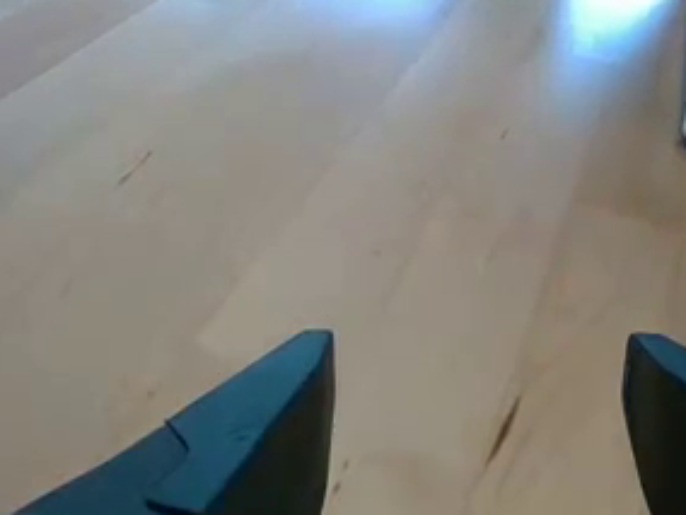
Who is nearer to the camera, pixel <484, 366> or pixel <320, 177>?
pixel <484, 366>

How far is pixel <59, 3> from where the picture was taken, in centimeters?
40.4

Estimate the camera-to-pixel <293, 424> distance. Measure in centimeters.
8.4

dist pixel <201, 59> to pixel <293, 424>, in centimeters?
31.7

